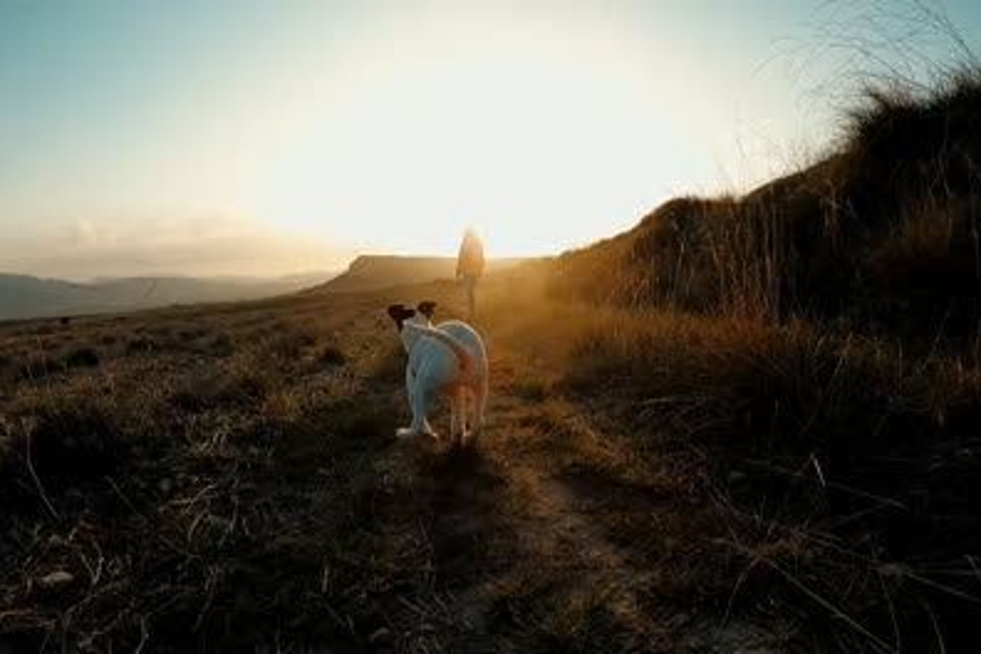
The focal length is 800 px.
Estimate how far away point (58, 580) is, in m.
3.736
